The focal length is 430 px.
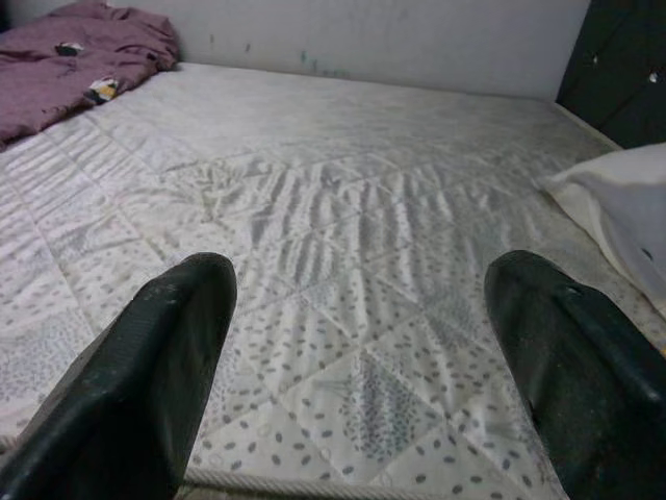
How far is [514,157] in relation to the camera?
2.973 feet

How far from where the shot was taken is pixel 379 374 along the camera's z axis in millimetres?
386

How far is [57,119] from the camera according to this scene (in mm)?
849

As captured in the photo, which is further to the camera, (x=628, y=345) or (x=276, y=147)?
(x=276, y=147)

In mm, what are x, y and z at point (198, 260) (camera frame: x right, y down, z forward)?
(-31, 2, 93)

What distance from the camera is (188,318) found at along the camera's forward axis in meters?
0.074

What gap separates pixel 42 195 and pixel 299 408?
20.59 inches

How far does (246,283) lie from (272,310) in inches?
2.14

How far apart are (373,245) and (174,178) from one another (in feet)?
1.151

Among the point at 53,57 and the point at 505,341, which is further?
the point at 53,57

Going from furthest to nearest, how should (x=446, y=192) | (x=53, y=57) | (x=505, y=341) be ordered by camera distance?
(x=53, y=57) > (x=446, y=192) > (x=505, y=341)

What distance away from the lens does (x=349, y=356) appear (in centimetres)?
40.1

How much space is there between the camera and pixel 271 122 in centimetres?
94.6

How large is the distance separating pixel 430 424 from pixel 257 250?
0.968 feet

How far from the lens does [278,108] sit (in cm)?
104.1

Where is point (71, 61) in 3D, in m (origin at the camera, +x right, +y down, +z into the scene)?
(-0.693, -0.493, 1.096)

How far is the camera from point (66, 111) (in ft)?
2.862

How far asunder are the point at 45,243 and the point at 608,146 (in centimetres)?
117.3

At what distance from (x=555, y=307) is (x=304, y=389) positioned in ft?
1.046

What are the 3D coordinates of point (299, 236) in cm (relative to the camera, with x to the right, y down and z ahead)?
(-5.0, -1.8, 56.8)

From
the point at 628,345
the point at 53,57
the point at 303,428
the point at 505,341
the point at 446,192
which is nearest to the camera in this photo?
the point at 628,345

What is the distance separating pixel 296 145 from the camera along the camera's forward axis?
2.775 ft

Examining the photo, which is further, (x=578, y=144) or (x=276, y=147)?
(x=578, y=144)
